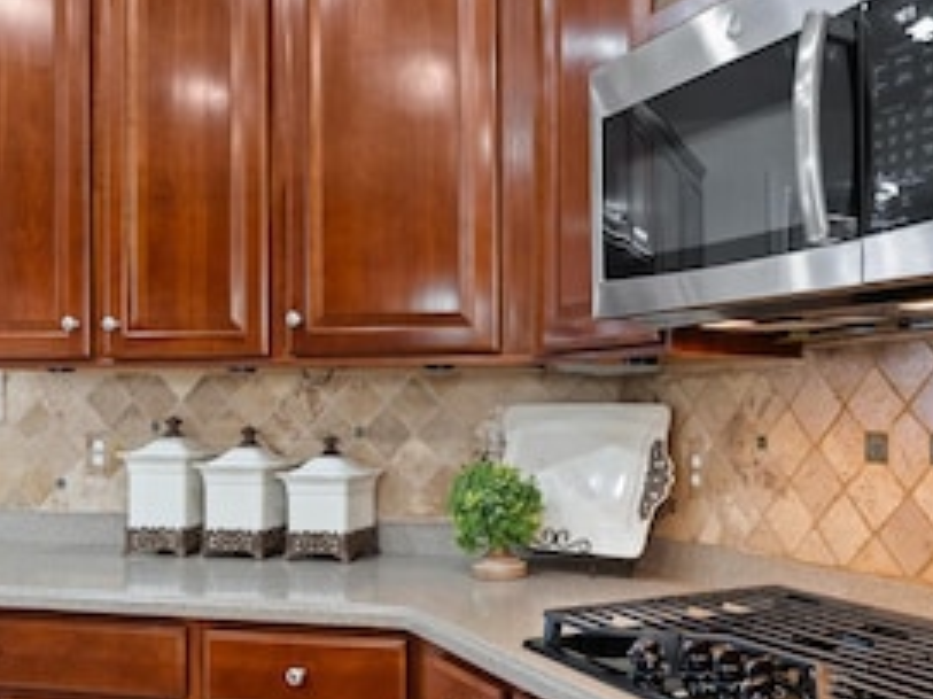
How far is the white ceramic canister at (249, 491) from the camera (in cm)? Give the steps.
Opposite edges: (246, 426), (245, 557)
Actual size ≈ 30.8 cm
Size in pixels = sqrt((246 - 245)^2 + (557 - 426)^2) = 131 px
Focal length ≈ 1080 px
Distance from the camera = focal length * actual size / size in pixels = 1080 * 30.8 / 131 = 253.9 cm
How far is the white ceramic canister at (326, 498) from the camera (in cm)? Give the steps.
Opposite edges: (332, 436), (332, 560)
Actual size ≈ 28.8 cm
Size in pixels = 560 - 436 = 124 px
Distance from the camera = focal length * actual size / size in pixels = 1080 * 28.8 / 124 = 250.8 cm
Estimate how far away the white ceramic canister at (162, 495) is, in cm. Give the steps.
Opposite edges: (172, 416), (171, 555)
Actual size ≈ 33.5 cm
Size in pixels = sqrt((172 - 171)^2 + (555 - 416)^2) = 139 px
Distance from the camera = focal length * actual size / size in pixels = 1080 * 33.5 / 139 = 260.3 cm
